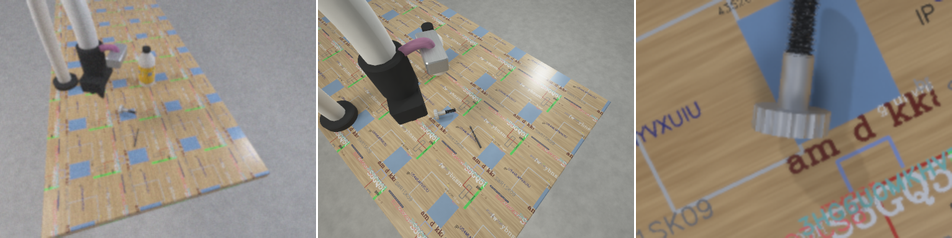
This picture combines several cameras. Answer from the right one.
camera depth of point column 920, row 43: 237 mm
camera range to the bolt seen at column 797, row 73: 228 mm
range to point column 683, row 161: 262 mm
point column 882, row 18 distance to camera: 239 mm
